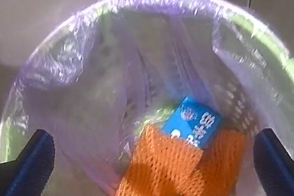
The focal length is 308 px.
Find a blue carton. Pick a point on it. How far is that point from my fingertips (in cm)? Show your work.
Where the fingertips would meet: at (155, 138), depth ≈ 12.9 cm
Blue carton: at (194, 122), depth ≈ 43.4 cm
Forward = object depth − fingertip depth = 43.4 − 12.9 = 30.5 cm
Right of the fingertips ≈ 5.9 cm
Down from the fingertips ≈ 6.3 cm
Total distance = √(forward² + right² + down²) = √(30.5² + 5.9² + 6.3²) = 31.7 cm
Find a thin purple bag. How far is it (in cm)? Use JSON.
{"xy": [64, 65], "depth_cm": 27.4}
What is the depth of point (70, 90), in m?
0.290
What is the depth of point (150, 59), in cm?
33.1
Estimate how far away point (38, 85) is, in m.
0.268
